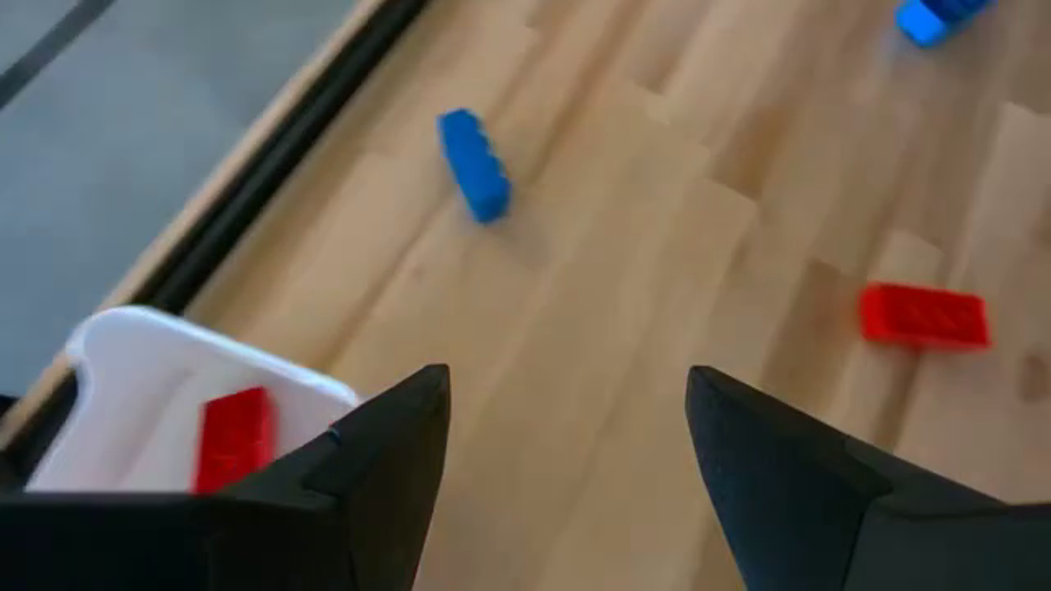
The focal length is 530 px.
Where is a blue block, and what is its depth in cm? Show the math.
Location: (477, 166)
Opposite edges: (449, 112), (499, 215)
Size in the image = sqrt((499 - 449)^2 + (215 - 112)^2) = 114 px
Real size ≈ 7.0 cm
Depth = focal length * real size / size in the image = 530 * 7.0 / 114 = 32.5 cm
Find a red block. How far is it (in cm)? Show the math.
Location: (931, 319)
Opposite edges: (921, 347), (929, 289)
Size in the image = sqrt((929 - 921)^2 + (347 - 289)^2) = 59 px
Real size ≈ 3.6 cm
Depth = focal length * real size / size in the image = 530 * 3.6 / 59 = 32.3 cm
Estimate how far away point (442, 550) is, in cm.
29.0
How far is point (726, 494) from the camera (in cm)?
9.0
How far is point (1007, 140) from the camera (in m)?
0.377
